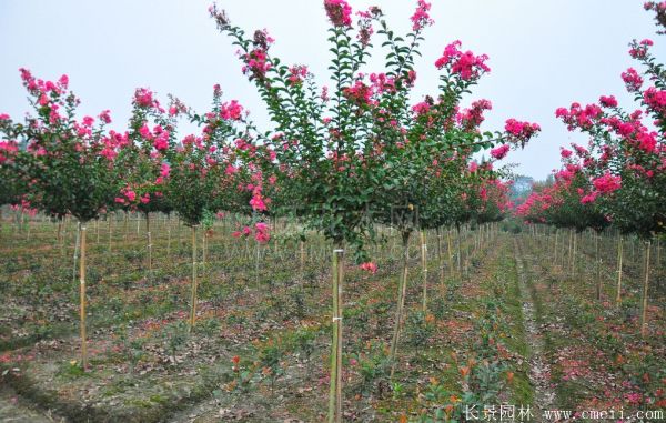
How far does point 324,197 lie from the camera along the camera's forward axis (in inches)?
206

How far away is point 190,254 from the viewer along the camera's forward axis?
2333 centimetres

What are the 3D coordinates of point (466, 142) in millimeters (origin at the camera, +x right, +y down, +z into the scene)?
(1586, -816, 4898)

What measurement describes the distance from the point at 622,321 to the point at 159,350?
512 inches

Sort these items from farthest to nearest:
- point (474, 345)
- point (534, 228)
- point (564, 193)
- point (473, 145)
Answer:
point (534, 228) > point (564, 193) > point (474, 345) > point (473, 145)

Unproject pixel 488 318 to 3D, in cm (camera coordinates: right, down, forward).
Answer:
(406, 277, 1076)

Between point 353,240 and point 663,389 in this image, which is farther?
point 663,389

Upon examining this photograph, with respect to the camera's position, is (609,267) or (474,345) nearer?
(474,345)

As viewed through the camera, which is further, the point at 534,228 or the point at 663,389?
the point at 534,228

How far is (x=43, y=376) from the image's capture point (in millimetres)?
8219

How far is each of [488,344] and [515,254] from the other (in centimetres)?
3174

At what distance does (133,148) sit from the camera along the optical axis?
1138 centimetres

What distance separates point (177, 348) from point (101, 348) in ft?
6.48

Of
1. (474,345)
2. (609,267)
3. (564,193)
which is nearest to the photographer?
(474,345)

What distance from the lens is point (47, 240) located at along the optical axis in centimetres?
2605

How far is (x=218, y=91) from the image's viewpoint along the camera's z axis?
10.4m

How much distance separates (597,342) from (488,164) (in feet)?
23.7

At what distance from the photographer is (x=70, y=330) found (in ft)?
36.5

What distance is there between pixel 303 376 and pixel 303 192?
4738 mm

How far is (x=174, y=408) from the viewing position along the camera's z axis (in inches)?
288

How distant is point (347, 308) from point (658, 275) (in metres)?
17.4

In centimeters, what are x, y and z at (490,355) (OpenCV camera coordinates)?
(313, 288, 824)

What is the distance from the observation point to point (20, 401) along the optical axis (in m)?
7.53
